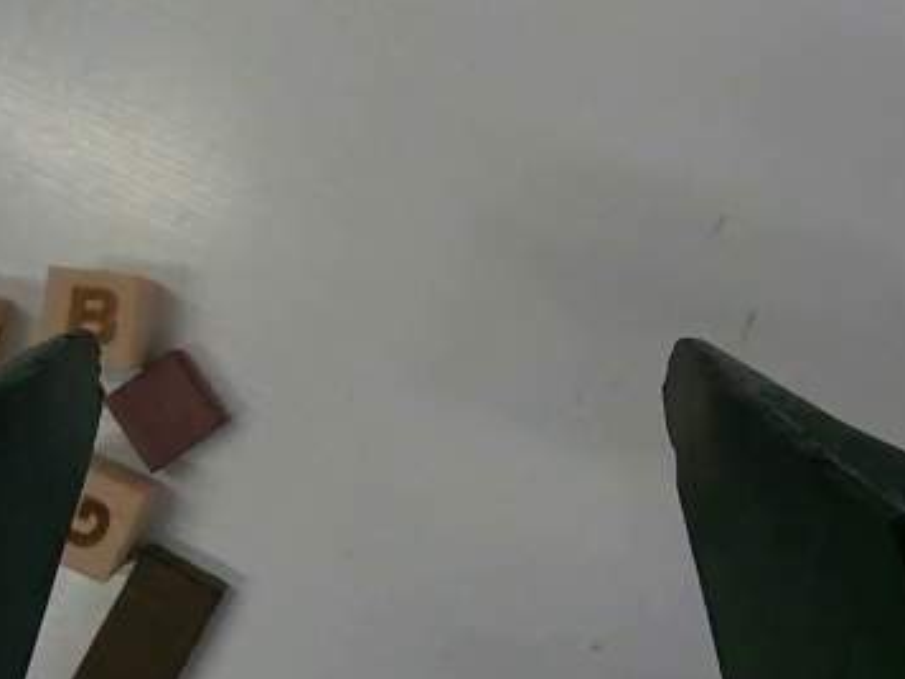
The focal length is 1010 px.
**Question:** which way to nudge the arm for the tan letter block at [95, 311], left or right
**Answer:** Left.

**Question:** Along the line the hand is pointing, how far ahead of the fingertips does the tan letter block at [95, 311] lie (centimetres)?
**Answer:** ~10.0 centimetres.

